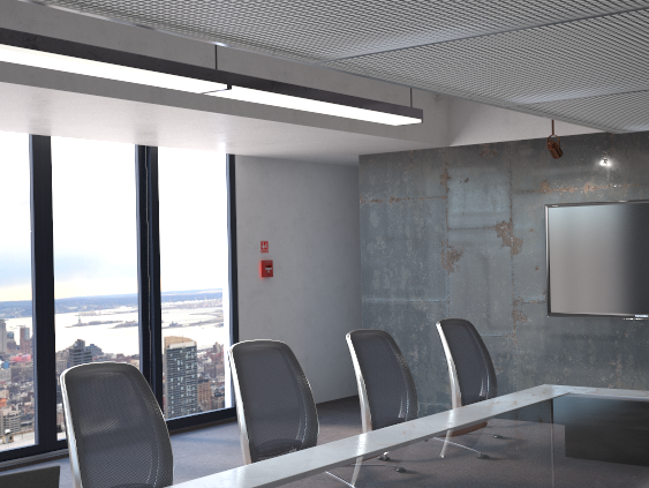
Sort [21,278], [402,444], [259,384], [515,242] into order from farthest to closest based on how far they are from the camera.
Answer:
[515,242] → [21,278] → [259,384] → [402,444]

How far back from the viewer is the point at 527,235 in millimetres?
9023

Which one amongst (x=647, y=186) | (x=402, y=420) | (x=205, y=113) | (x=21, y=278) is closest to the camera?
(x=402, y=420)

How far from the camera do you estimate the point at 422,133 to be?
29.8ft

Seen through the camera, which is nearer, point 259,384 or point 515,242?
point 259,384

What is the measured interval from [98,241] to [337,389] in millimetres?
3681

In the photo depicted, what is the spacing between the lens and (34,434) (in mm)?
7942

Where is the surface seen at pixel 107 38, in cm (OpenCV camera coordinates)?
(-130, -123, 608)

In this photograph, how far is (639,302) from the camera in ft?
27.3

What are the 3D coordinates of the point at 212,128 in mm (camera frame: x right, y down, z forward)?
(-844, -869, 7682)

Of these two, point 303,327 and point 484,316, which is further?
point 303,327

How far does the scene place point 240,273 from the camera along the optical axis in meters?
9.88

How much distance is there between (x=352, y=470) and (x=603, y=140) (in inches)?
216

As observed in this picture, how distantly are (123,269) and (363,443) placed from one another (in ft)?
15.7

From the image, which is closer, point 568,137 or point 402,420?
point 402,420

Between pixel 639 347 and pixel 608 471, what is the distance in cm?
487

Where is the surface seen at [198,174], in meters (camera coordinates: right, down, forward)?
(-1.17, -0.64, 9.48)

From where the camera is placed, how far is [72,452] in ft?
12.0

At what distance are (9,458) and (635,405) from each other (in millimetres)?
4723

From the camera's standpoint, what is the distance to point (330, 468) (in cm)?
393

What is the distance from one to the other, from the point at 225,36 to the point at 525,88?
1.81 m

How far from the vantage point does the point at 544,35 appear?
3.59 meters

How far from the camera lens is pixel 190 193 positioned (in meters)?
9.38
